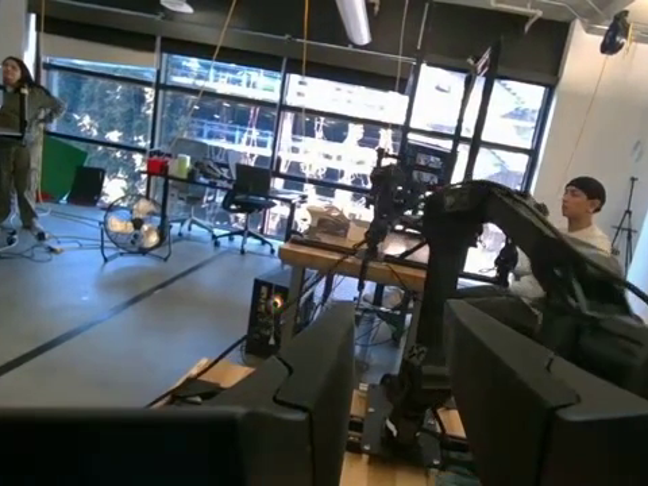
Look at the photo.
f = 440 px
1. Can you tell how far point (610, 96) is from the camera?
3.96 m
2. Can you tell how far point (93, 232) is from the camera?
4.52 m
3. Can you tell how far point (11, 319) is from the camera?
2.72 m
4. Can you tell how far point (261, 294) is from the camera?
2.59 m
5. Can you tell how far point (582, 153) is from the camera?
4.11 m
